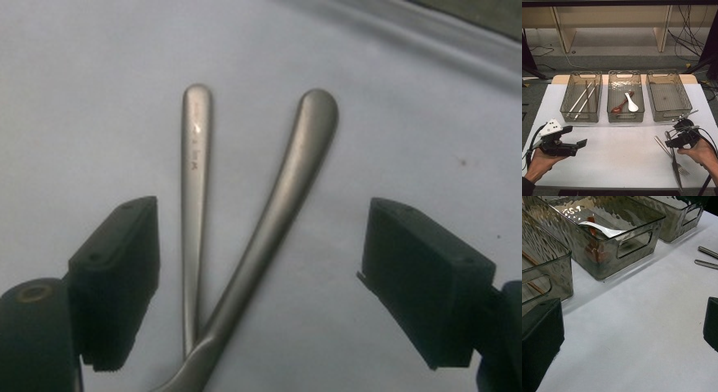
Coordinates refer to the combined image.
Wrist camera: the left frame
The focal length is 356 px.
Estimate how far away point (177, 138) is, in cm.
15.6
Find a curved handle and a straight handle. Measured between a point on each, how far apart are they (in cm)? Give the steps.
Curved handle: at (284, 203), depth ≈ 14.5 cm
Straight handle: at (196, 196), depth ≈ 15.1 cm
Difference in the image plane ≈ 3.7 cm
Depth difference = 15.1 − 14.5 = 0.6 cm
Distance = √(difference in the image plane² + depth difference²) = √(3.7² + 0.6²) = 3.7 cm
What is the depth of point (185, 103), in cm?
15.6
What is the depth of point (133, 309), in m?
0.08
